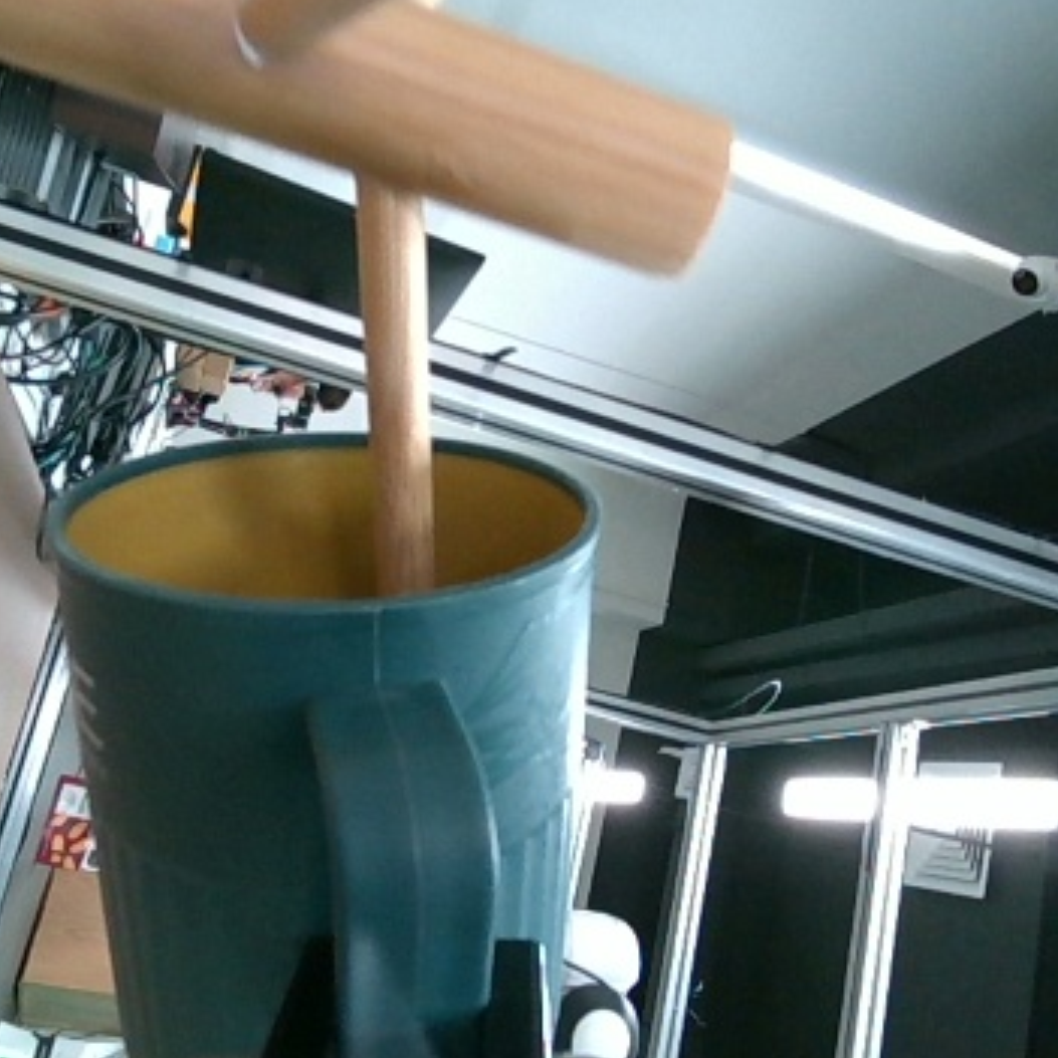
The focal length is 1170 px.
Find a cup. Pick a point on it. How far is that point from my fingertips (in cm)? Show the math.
Where the fingertips would meet: pixel (418, 1003), depth ≈ 16.4 cm
Cup: pixel (324, 758), depth ≈ 13.2 cm
Forward = object depth − fingertip depth = 13.2 − 16.4 = -3.2 cm
Right of the fingertips ≈ -0.9 cm
Down from the fingertips ≈ -4.0 cm
Total distance = √(forward² + right² + down²) = √((-3.2)² + (-0.9)² + (-4.0)²) = 5.2 cm
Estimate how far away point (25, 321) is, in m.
1.104
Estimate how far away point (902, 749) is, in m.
1.594
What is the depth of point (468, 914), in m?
0.127
